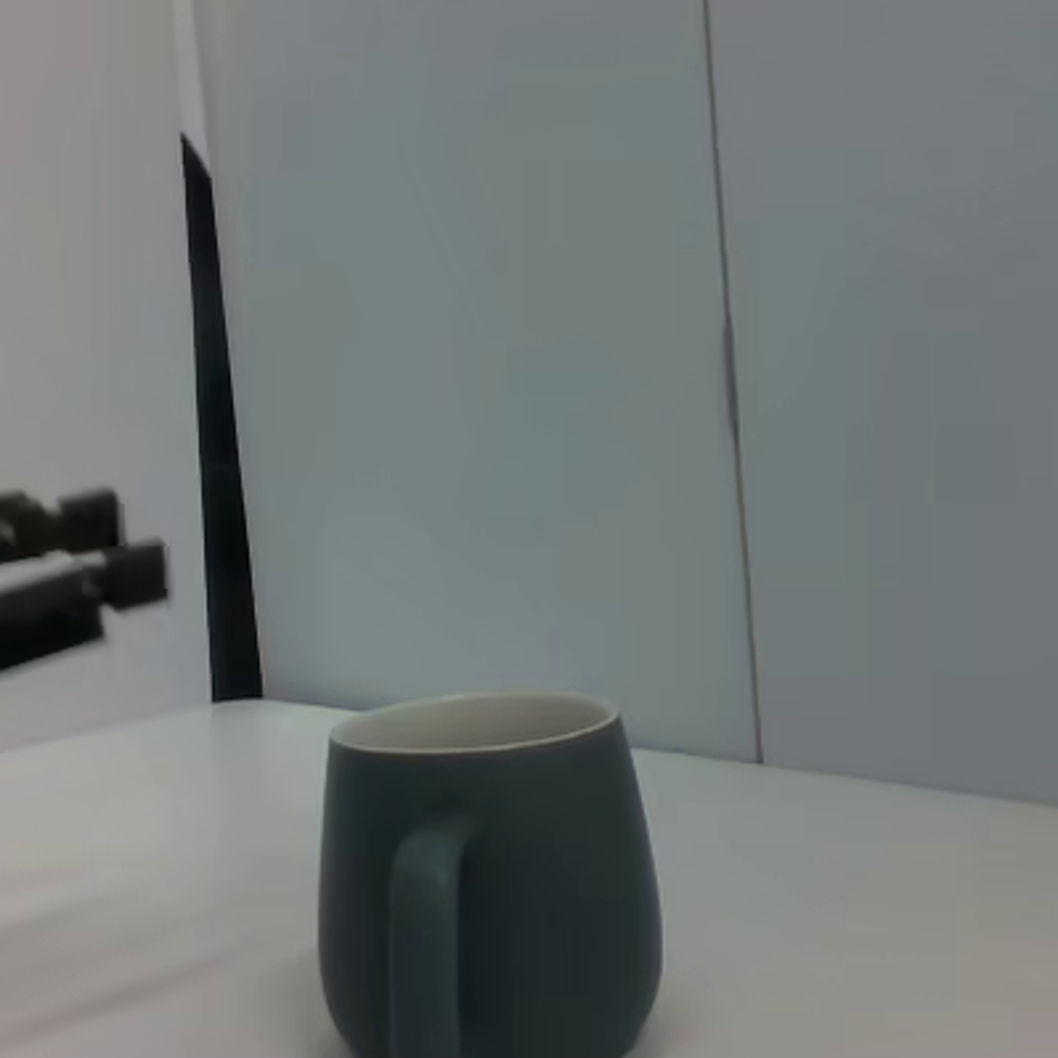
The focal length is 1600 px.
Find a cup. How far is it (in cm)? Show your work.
Location: (486, 892)
Endpoints: (322, 892), (656, 892)
Span in the image = 656 - 322 = 334 px
True span ≈ 8.6 cm
Distance from the camera = focal length × true span / span in the image = 1600 × 8.6 / 334 = 41.2 cm
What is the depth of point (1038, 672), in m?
0.626
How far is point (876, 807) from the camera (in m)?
0.645
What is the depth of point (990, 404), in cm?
62.8
